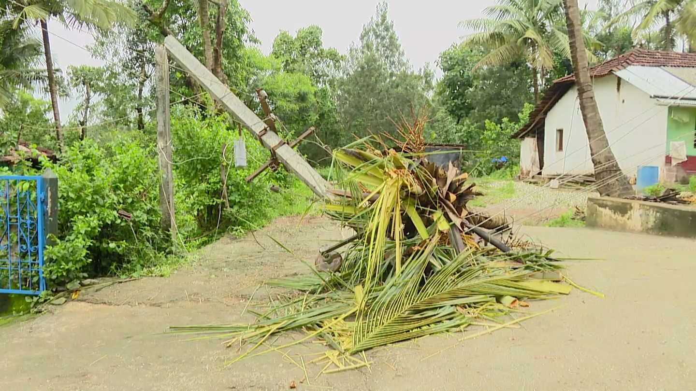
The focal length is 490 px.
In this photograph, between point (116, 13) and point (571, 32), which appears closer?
point (571, 32)

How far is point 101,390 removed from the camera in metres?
3.09

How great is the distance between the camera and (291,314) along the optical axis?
13.0 feet

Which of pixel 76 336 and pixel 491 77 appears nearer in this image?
pixel 76 336

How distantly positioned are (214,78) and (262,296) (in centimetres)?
317

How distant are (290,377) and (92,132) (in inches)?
776

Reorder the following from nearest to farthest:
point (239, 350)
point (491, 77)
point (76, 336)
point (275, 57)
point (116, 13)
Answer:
point (239, 350), point (76, 336), point (116, 13), point (491, 77), point (275, 57)

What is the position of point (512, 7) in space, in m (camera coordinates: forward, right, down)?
(22.14, 7.36, -8.43)

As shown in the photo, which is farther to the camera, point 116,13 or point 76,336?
point 116,13

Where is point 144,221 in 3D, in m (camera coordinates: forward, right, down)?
(6.54, -2.70, 0.34)

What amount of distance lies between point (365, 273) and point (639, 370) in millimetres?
2304

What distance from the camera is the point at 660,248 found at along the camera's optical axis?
597 centimetres

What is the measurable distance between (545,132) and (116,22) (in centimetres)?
1631

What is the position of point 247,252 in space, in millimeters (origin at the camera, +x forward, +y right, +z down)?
(7695, -1572, 893)

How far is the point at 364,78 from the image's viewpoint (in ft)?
98.8

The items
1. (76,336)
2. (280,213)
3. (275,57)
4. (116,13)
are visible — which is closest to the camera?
(76,336)

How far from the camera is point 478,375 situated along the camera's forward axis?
286 cm

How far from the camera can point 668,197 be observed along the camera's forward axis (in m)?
8.16

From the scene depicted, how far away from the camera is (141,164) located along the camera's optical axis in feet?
21.7

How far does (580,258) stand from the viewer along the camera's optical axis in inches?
216

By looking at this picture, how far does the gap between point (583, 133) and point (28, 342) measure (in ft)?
56.1

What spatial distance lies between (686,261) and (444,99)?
23267 mm

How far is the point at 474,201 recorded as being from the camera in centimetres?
1079
